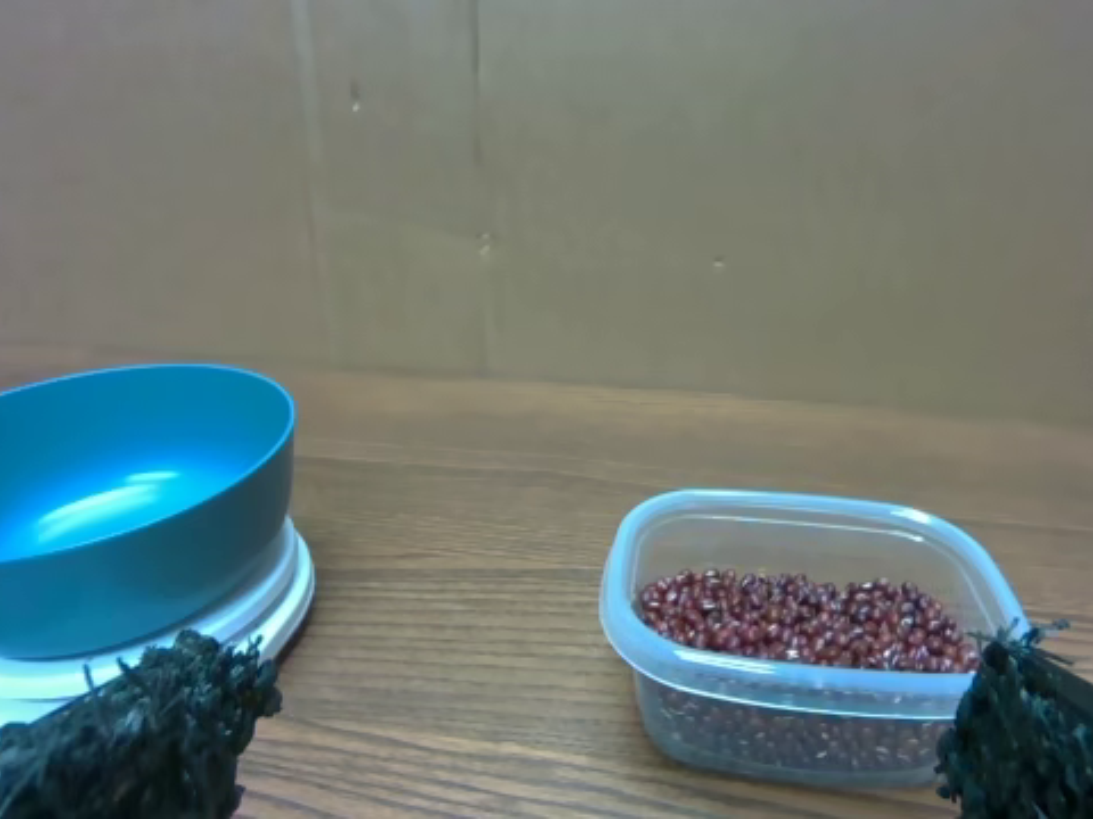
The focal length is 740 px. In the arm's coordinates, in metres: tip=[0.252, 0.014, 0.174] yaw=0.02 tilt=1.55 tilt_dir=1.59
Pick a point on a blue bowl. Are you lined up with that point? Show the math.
Blue bowl: pixel (92, 490)
Spot straight below the gripper: below the picture
Error right in the picture ≈ -0.264 m
Error up in the picture ≈ 0.249 m
Picture right, in the arm's axes = (cos(yaw), sin(yaw)) = (cos(0.02), sin(0.02)) = (1.000, 0.020)
Picture up, in the arm's axes = (-sin(yaw), cos(yaw)) = (-0.020, 1.000)
Move = error right × picture right + error up × picture up = -0.264 × (1.000, 0.020) + 0.249 × (-0.020, 1.000) = (-0.269, 0.244) m
Target = tip + move = (0.252, 0.014) + (-0.269, 0.244) = (-0.017, 0.258) m
Length of the move = √((-0.269)² + 0.244²) = 0.363 m
Lined up (within 0.02 m)? 0.363 ≥ 0.02, so no
